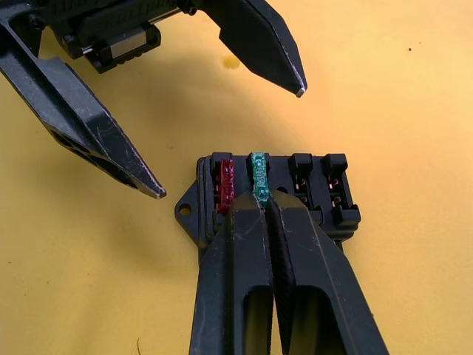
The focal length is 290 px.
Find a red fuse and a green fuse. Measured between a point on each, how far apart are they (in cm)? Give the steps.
Red fuse: pixel (225, 188), depth ≈ 12.9 cm
Green fuse: pixel (259, 162), depth ≈ 12.5 cm
Difference across the image ≈ 1.8 cm
Depth difference = 12.9 - 12.5 = 0.4 cm
Distance = √(difference across the image² + depth difference²) = √(1.8² + 0.4²) = 1.8 cm
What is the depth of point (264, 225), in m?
0.071
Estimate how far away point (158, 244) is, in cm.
13.3
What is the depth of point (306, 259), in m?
0.063
